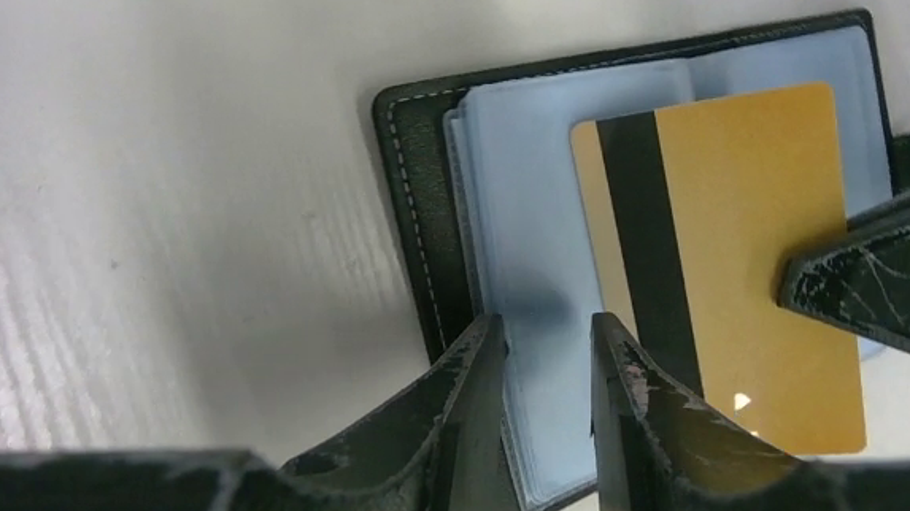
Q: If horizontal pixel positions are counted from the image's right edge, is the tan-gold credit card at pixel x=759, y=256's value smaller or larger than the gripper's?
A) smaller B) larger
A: A
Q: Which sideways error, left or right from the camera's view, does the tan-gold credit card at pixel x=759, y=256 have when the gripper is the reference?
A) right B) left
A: A
